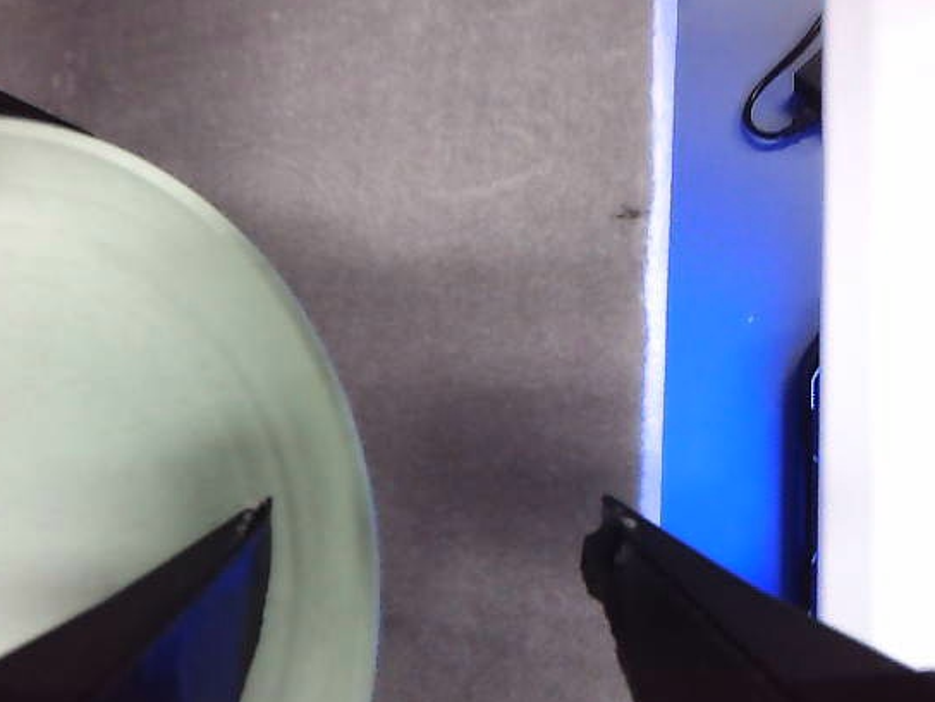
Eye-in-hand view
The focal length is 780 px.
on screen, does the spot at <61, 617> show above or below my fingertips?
below
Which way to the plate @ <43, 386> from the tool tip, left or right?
left
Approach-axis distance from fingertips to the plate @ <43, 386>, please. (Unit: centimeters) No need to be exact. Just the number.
3
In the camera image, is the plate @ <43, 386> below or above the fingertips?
above
